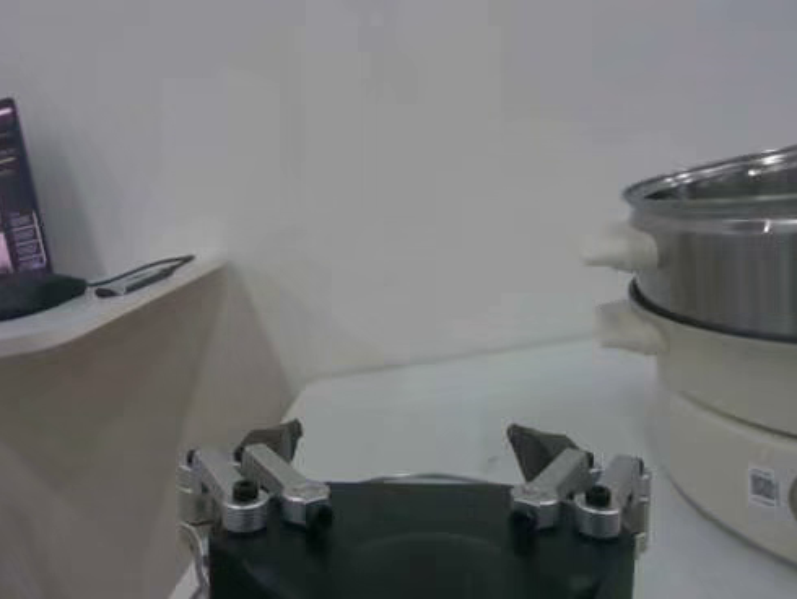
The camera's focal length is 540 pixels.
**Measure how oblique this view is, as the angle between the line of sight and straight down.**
about 75 deg

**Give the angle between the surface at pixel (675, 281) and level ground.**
about 89 deg

